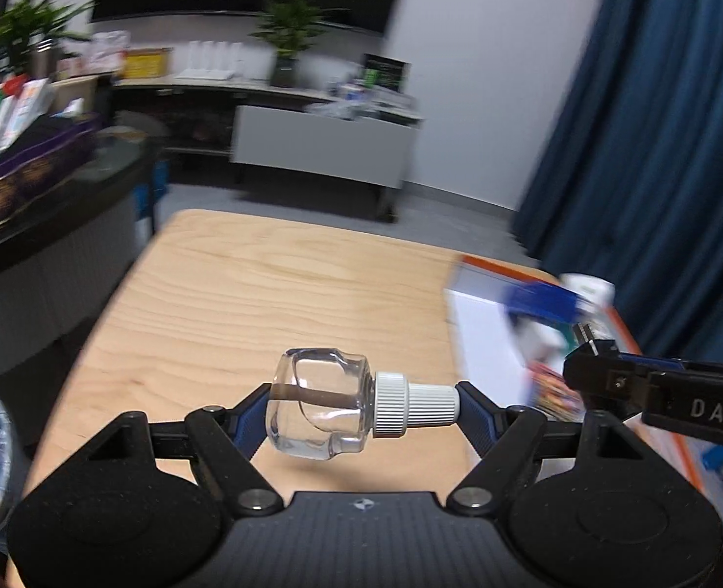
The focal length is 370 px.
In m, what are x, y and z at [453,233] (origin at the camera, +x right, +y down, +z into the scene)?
(0.405, -0.266, 1.558)

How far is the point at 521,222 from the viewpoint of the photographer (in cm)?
169.5

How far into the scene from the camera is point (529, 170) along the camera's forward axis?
5.575 feet

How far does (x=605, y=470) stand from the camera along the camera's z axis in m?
0.057

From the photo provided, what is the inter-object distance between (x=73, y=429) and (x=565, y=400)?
1.310ft

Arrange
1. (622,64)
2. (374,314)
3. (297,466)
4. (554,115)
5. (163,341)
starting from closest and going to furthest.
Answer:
(297,466) → (163,341) → (374,314) → (622,64) → (554,115)

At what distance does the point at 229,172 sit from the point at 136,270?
135.3cm

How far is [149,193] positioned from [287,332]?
0.557 meters

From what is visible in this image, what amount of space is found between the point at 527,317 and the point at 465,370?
9.8cm

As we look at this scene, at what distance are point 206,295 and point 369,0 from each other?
4.875 ft

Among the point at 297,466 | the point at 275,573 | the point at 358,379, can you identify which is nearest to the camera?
the point at 275,573

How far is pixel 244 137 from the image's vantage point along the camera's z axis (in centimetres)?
110.6

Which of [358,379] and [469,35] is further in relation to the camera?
[469,35]

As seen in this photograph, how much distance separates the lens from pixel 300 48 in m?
1.144

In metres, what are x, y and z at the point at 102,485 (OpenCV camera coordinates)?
(-0.053, 0.038, 0.052)

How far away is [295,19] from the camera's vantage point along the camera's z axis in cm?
104.8

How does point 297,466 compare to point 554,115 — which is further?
point 554,115

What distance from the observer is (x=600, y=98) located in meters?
1.142

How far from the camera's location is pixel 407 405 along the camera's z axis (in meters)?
0.126

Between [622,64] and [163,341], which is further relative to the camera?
[622,64]

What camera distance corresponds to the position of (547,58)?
1.307 m

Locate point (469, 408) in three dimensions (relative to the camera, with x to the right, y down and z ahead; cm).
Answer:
(3.9, 4.1, 12.3)
